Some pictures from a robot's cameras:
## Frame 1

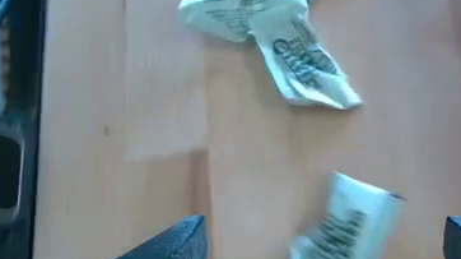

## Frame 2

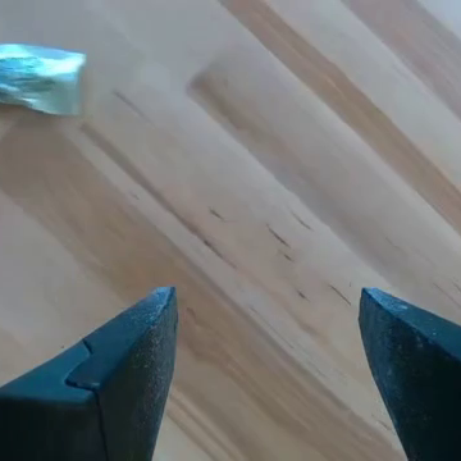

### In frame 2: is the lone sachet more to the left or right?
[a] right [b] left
b

